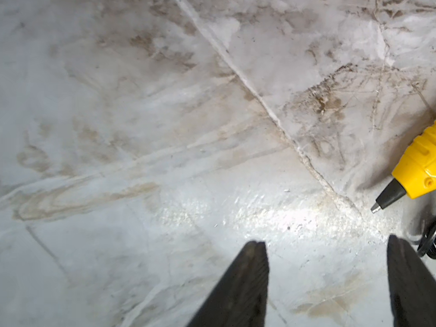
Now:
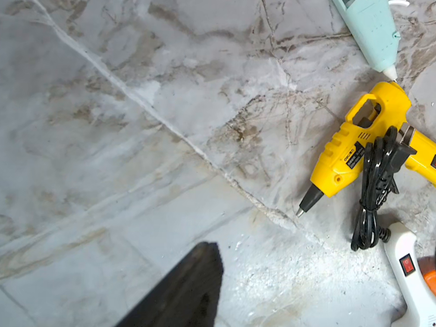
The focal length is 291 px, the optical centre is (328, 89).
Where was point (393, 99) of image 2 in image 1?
out of view
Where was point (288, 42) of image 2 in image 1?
[395, 6]
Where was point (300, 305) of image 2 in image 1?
[350, 298]
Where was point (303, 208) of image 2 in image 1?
[380, 204]
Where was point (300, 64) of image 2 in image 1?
[403, 36]
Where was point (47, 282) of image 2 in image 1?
[83, 232]
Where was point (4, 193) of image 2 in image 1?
[37, 121]
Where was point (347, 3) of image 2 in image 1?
out of view
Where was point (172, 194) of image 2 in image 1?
[236, 159]
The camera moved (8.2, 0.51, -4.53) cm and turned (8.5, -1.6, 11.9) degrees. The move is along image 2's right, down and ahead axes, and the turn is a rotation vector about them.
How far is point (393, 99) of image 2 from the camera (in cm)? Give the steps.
In image 1: out of view, so can't triangulate
Estimated depth ≈ 25.0 cm
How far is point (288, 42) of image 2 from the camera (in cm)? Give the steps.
In image 1: (395, 6)
Lens distortion: small, but non-square pixels can throw off triangulation
Estimated depth ≈ 26.4 cm
